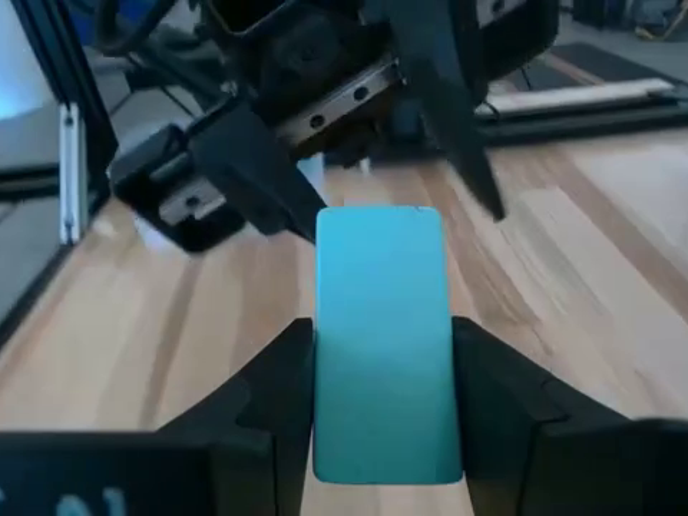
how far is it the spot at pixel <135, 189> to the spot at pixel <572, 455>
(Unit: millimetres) 167 millimetres
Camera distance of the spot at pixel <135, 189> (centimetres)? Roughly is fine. 18 centimetres
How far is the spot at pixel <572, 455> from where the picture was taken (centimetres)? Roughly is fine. 6 centimetres
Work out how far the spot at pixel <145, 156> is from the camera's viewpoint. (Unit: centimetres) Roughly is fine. 17 centimetres
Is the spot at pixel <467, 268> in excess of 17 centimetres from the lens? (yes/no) yes
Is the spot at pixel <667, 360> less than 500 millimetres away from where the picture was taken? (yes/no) yes
